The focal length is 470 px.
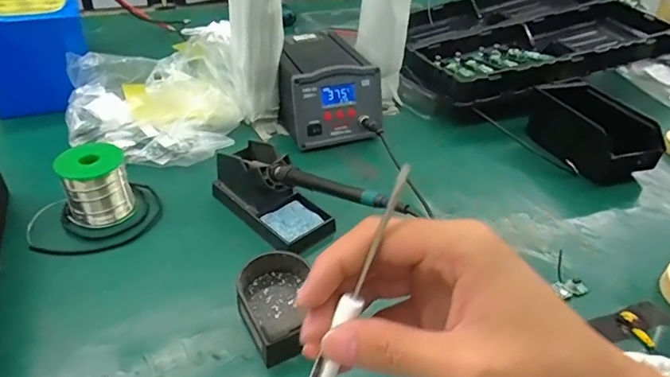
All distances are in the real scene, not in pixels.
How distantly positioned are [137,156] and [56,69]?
0.252 metres

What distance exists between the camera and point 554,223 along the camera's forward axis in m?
0.561

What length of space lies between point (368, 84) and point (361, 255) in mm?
497

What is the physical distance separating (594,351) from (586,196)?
498 millimetres

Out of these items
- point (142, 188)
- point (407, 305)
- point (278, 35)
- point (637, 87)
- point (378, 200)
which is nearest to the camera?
point (407, 305)

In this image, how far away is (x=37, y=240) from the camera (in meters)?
0.504

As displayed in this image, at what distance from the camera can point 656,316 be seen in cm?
45.3

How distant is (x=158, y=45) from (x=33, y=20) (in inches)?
14.65

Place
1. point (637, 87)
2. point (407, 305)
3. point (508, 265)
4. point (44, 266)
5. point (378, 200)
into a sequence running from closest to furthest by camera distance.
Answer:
point (508, 265)
point (407, 305)
point (378, 200)
point (44, 266)
point (637, 87)

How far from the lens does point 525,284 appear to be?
0.627ft

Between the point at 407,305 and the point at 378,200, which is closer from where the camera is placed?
the point at 407,305

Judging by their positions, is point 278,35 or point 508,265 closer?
point 508,265

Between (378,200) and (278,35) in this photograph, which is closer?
(378,200)

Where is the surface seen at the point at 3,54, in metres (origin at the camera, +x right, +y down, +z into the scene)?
(-0.472, -0.191, 0.672)

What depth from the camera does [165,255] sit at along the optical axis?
1.637ft

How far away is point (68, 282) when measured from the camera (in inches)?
18.31

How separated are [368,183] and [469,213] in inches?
5.12

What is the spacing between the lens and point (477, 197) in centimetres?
58.8

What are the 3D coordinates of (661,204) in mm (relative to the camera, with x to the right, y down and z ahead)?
(424, 21, 613)

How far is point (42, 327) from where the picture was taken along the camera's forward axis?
42.1 cm

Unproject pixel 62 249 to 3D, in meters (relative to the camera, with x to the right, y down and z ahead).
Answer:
(-0.288, 0.064, 0.499)

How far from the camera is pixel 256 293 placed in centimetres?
45.8

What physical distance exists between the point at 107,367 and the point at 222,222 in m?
0.197
